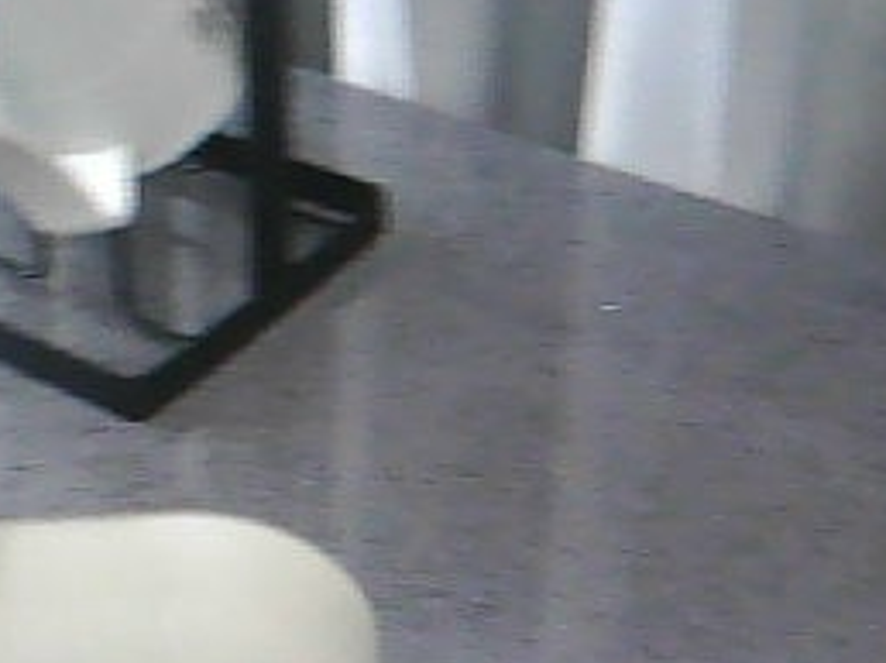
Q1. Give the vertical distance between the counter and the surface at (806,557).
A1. 0.0 inches

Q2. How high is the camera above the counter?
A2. 10.7 inches

